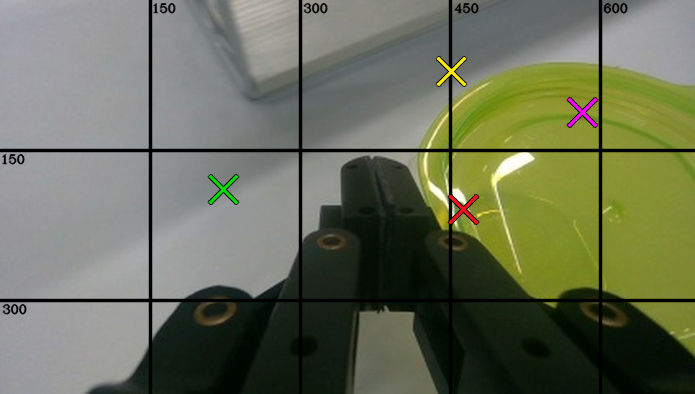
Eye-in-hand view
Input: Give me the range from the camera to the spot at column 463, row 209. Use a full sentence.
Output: From where the picture was taken, the spot at column 463, row 209 is about 148 mm away.
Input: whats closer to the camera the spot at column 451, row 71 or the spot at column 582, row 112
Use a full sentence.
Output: For the spot at column 451, row 71 versus the spot at column 582, row 112, closer to the camera is the spot at column 582, row 112.
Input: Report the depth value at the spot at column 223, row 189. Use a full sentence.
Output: In this image, the depth of the spot at column 223, row 189 is roughly 164 mm.
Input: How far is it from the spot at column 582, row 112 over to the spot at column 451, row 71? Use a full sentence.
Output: Measured point to point, the spot at column 582, row 112 and the spot at column 451, row 71 are 70 mm apart.
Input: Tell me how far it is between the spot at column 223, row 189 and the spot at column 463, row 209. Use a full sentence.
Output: The estimated distance from the spot at column 463, row 209 to the spot at column 223, row 189 is 107 mm.
